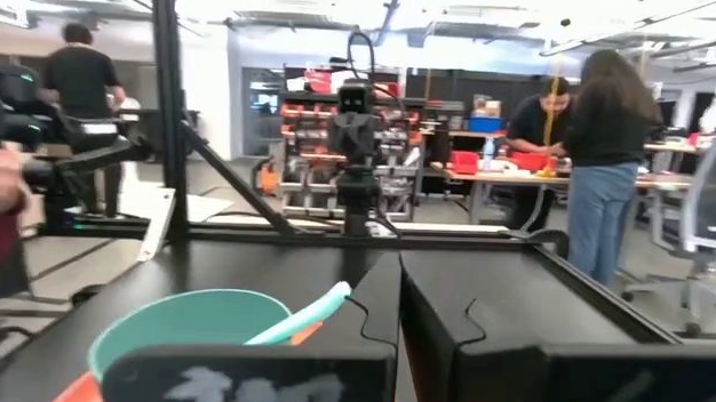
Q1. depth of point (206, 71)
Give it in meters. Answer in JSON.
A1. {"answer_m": 4.327}

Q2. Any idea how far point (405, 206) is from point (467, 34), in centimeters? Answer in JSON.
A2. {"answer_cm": 289.7}

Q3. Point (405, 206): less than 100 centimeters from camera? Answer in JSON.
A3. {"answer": false}

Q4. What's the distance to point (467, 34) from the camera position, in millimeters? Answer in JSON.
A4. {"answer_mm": 4162}

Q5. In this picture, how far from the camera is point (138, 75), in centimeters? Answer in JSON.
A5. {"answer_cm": 405.6}

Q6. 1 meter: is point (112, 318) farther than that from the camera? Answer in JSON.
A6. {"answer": false}

